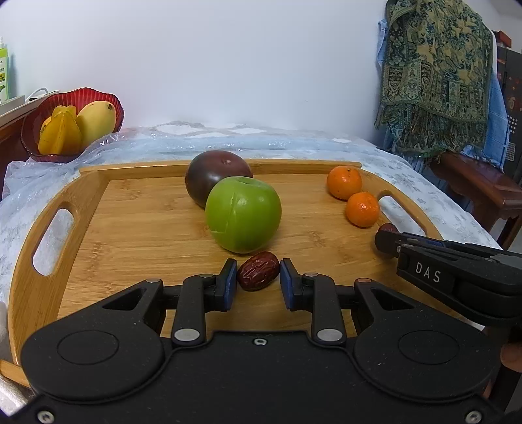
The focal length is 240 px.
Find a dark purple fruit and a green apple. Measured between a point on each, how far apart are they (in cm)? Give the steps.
Dark purple fruit: pixel (209, 167), depth: about 21.4 cm
Green apple: pixel (243, 206), depth: about 16.3 cm
Difference across the image: about 4.9 cm
Depth difference = 21.4 - 16.3 = 5.1 cm
Straight-line distance = sqrt(difference across the image^2 + depth difference^2) = sqrt(4.9^2 + 5.1^2) = 7.1 cm
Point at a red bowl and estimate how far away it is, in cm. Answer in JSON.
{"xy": [78, 98], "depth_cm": 37.7}
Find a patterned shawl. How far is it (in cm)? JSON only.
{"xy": [437, 87], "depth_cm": 54.3}
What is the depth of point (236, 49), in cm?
51.7
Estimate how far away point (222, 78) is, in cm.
55.4
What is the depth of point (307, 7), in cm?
47.3
